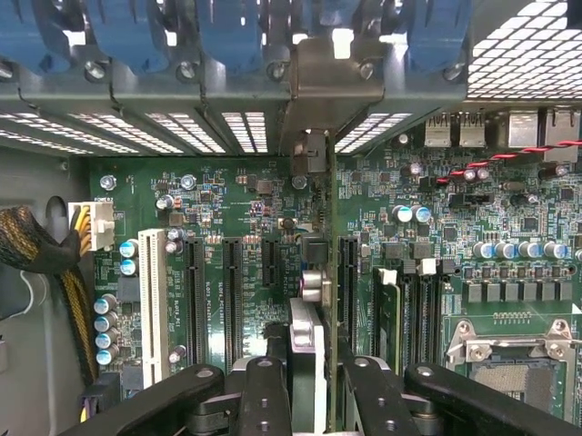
What distance separates the motherboard seen at column 509, row 226 from the camera? Report lengths in cm. 19.8
What is the depth value of the surface at column 18, row 119? Report lengths in cm. 9.7
Estimate the real-world distance between the surface at column 275, row 163 and the motherboard seen at column 509, row 226. Report lengths in cm. 13.5
Compute the norm of the vector from the surface at column 473, row 313 to the surface at column 411, row 293. Report lengths in cm. 3.9
Does the surface at column 256, row 225 lie beyond 10 centimeters of the camera? yes
Ranking the surface at column 411, row 293 and the surface at column 511, row 143 by distance from the camera, which comes out farther? surface at column 411, row 293
Give me the depth of the surface at column 517, row 98. Report lengths in cm. 15.6
